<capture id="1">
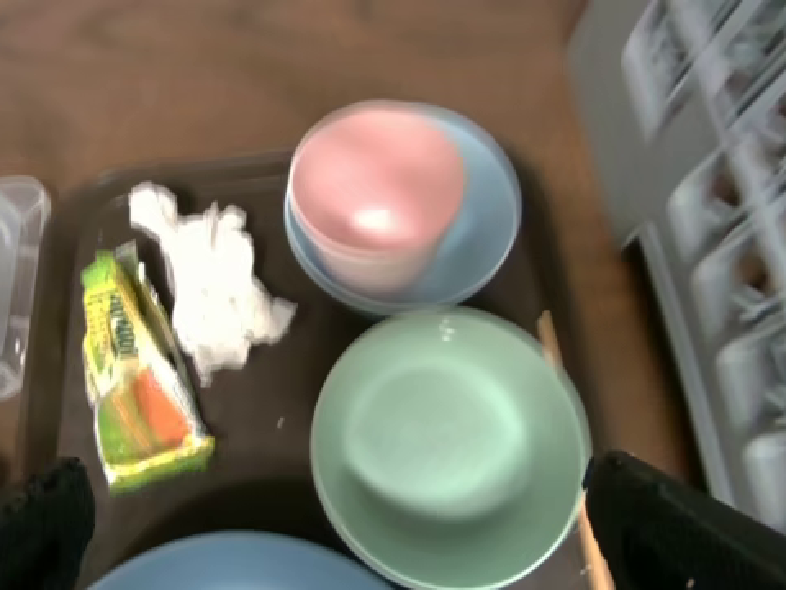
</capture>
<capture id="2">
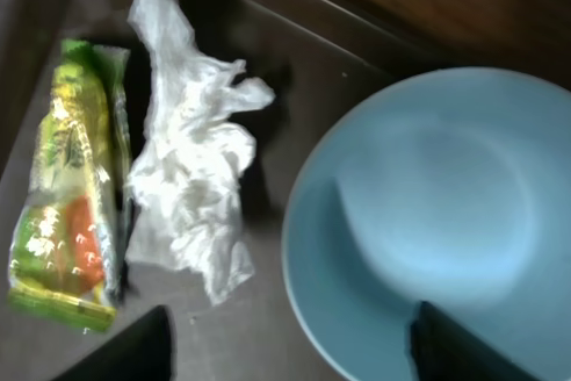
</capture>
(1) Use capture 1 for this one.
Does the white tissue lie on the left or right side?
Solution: left
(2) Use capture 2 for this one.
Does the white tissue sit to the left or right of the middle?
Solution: left
